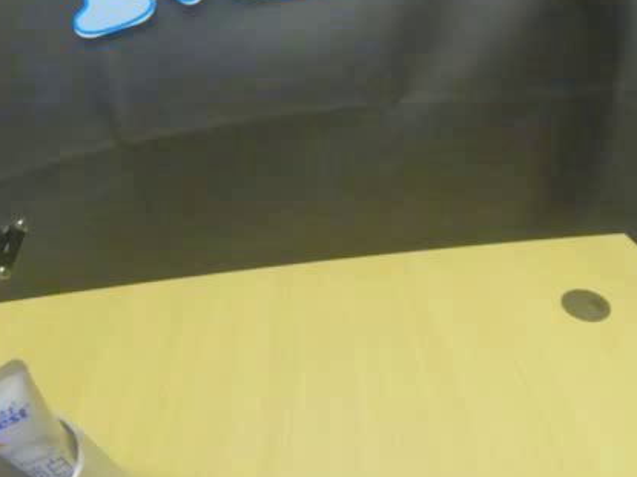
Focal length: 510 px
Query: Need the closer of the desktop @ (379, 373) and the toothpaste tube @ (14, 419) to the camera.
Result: the toothpaste tube
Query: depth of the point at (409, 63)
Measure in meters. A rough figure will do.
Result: 0.56 meters
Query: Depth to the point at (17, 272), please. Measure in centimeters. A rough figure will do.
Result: 72 centimeters
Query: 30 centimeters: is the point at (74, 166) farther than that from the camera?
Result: yes
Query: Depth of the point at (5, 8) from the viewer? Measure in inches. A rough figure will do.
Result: 21 inches
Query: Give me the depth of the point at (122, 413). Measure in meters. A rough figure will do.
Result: 0.40 meters
